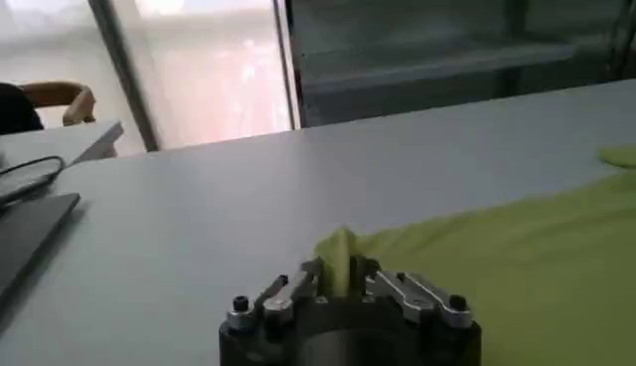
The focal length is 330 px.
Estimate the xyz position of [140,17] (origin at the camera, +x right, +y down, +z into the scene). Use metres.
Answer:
(-0.734, -0.697, 1.336)

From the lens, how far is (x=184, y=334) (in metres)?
0.19

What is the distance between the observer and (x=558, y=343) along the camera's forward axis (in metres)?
0.17

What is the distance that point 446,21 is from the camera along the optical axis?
4.244 feet

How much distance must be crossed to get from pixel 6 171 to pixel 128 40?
117.3 centimetres

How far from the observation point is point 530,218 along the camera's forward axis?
25.2cm

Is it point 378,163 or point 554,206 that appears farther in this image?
point 378,163

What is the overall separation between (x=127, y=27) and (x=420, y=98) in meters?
1.27

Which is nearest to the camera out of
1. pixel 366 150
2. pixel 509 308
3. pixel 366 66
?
pixel 509 308

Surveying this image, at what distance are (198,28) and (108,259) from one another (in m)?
1.37

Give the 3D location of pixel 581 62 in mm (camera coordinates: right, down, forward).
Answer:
(867, -412, 1074)

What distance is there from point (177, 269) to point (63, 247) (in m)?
0.12

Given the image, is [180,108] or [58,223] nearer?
[58,223]

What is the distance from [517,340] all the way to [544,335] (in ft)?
0.05

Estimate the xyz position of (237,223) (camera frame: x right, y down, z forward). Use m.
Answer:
(-0.072, 0.032, 0.288)

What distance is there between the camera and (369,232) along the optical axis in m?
0.26

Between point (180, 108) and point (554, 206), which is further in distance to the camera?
point (180, 108)

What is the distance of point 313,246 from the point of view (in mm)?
251

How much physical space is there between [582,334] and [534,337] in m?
0.02

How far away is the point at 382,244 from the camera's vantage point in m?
0.24

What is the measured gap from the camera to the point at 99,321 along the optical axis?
209 millimetres

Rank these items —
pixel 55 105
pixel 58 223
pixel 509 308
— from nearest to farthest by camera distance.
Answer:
pixel 509 308 → pixel 58 223 → pixel 55 105

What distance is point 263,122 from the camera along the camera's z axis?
159.7cm
